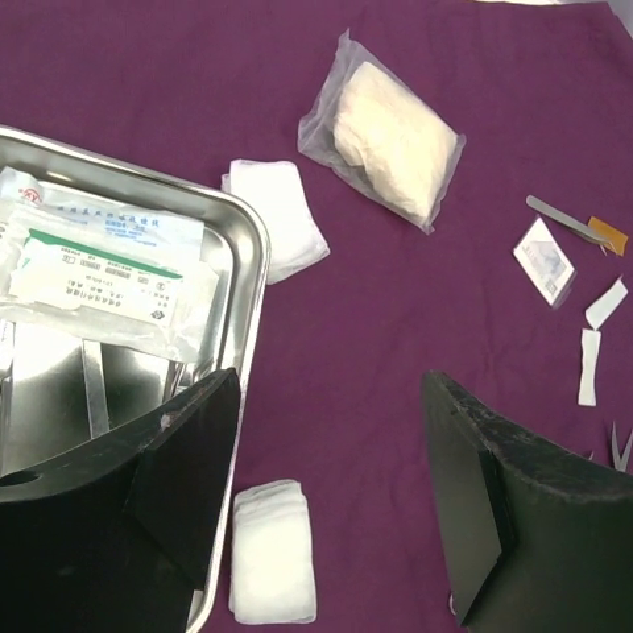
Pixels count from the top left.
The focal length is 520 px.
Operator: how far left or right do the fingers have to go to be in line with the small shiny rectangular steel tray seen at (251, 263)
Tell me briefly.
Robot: It comes to 5.1 cm to the left.
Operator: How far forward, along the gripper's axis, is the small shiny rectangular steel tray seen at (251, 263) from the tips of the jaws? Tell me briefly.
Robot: About 13.5 cm along the axis.
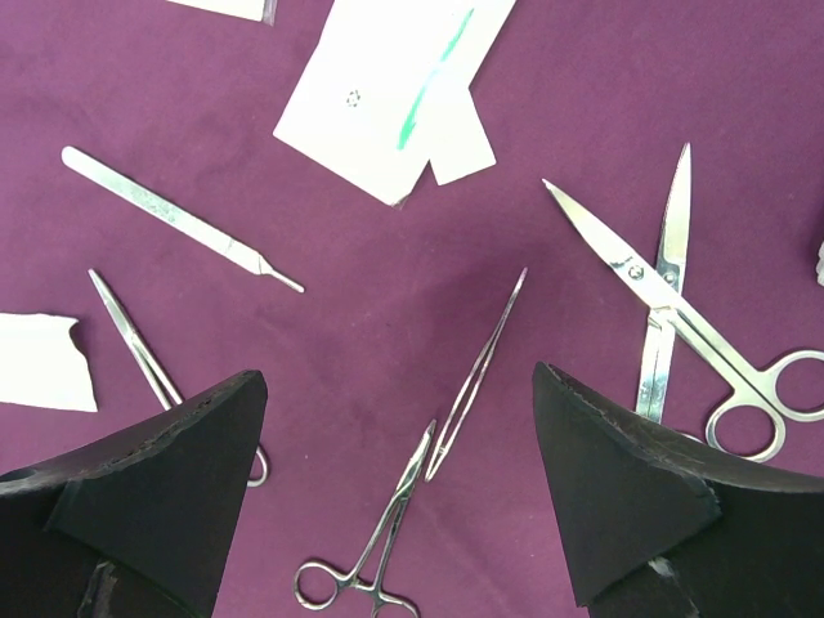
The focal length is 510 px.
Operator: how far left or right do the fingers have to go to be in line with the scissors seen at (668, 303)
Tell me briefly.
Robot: It comes to 9.9 cm to the right.
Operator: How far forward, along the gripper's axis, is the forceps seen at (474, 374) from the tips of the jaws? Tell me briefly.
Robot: About 3.3 cm along the axis.
